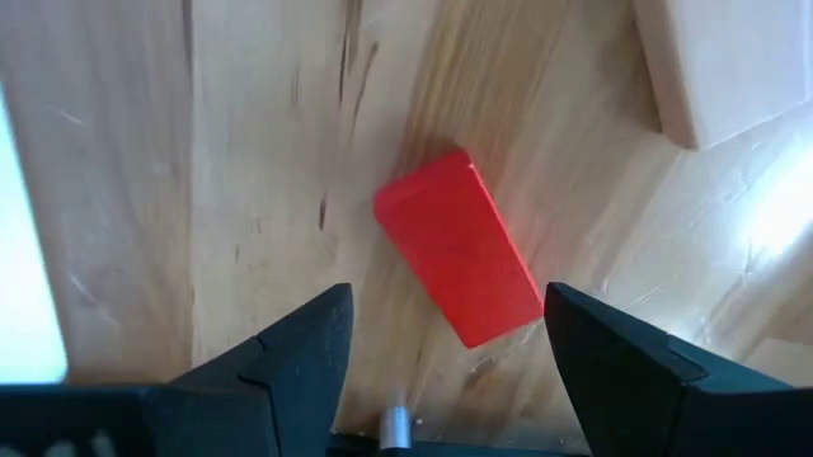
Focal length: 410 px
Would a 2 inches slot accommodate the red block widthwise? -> Yep.
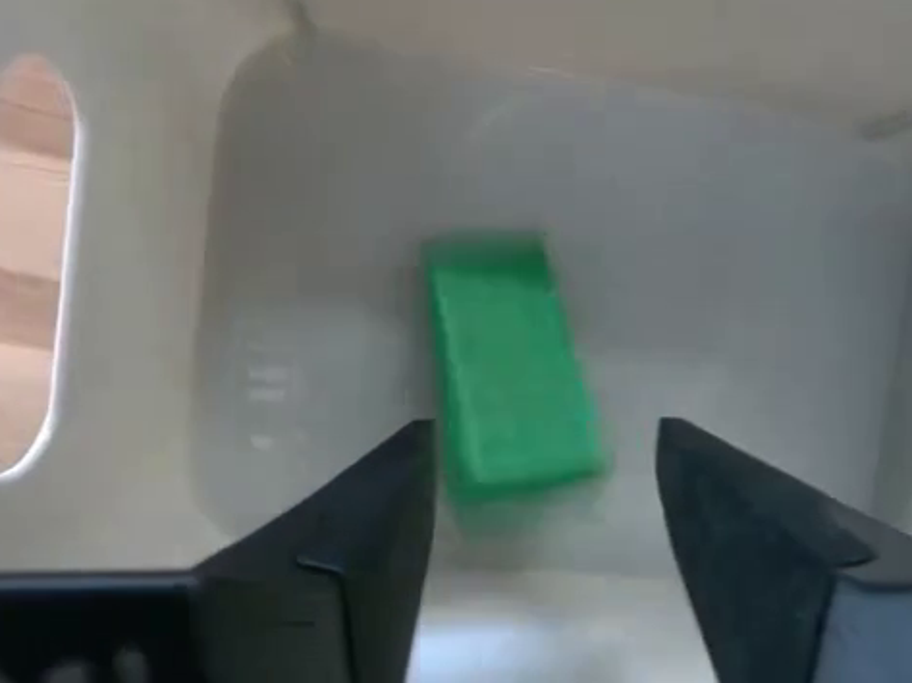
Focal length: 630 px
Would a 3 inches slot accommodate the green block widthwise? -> Yep.
